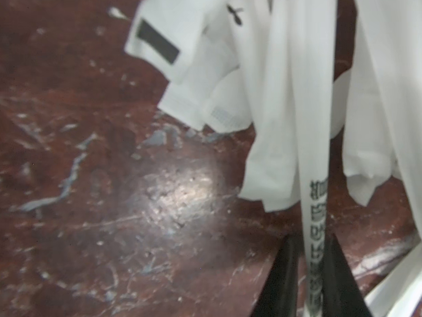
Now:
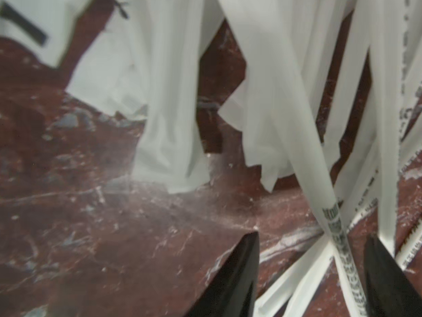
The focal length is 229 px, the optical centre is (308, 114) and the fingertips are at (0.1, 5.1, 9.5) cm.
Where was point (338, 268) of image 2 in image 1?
out of view
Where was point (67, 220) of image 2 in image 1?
[148, 245]
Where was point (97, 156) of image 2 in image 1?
[182, 174]
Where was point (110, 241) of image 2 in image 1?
[187, 267]
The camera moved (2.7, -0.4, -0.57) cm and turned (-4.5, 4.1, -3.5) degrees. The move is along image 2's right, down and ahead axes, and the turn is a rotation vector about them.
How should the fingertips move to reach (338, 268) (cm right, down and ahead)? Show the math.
Match in image 1: out of view, so can't triangulate
Depth by eye ≈ 10.7 cm
Right of the camera ≈ 1.4 cm
Down from the camera ≈ 6.7 cm
Offset = (right, down, depth) − fingertips = (1.4, 6.7, 10.7) − (0.1, 5.1, 9.5) = (1.3, 1.6, 1.2) cm
Between the fingers? no
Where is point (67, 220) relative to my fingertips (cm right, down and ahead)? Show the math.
Match in image 1: (148, 245)
Lens distortion: small
Corrected for the turn = (148, 245) rotated by (4.5, -4.1, 3.5) degrees = (122, 218)
Disparity in x = 122 − 67 = 55 px
Pixels from centre = 122 − 308 = -186 px
Depth = (focal length × move right − pixels from centre × move ahead) / disparity = (229 × 2.7 − (-186) × (-0.57)) / 55 = (618.3 − 106.02) / 55 = 512.28 / 55 = 9.3 cm
Right of the camera ≈ -9.8 cm
Down from the camera ≈ 4.0 cm
Offset = (right, down, depth) − fingertips = (-9.8, 4.0, 9.3) − (0.1, 5.1, 9.5) = (-9.9, -1.1, -0.2) cm
Between the fingers? no
